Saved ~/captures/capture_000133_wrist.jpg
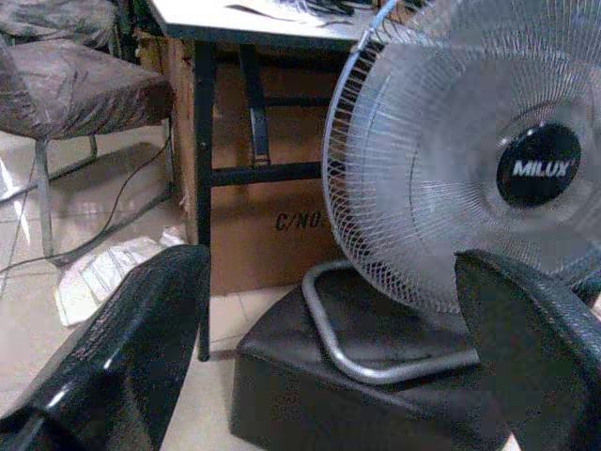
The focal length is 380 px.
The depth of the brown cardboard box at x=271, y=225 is 88.8 cm.
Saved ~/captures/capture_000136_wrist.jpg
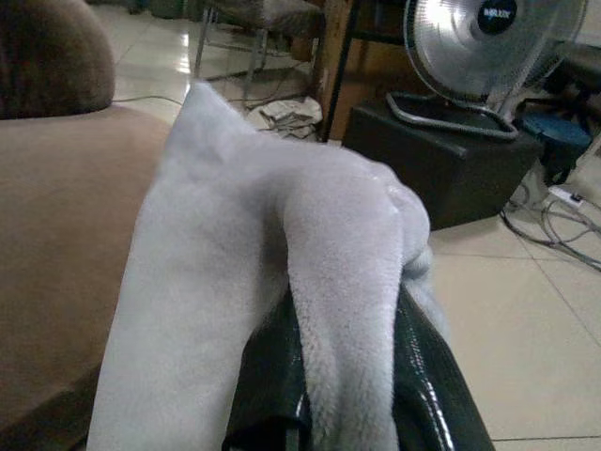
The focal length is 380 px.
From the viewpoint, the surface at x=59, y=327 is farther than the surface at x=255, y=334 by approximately 36.3 cm.
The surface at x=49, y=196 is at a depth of 55.2 cm.
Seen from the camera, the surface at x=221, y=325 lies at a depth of 10.0 cm.
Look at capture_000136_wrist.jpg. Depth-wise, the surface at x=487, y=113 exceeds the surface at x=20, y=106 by 54.5 cm.
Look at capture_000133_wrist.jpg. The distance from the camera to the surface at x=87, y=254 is 103.3 cm.
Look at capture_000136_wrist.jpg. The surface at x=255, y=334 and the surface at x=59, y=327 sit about 45.7 cm from each other.
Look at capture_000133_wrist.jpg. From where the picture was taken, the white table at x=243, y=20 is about 47.0 cm away.
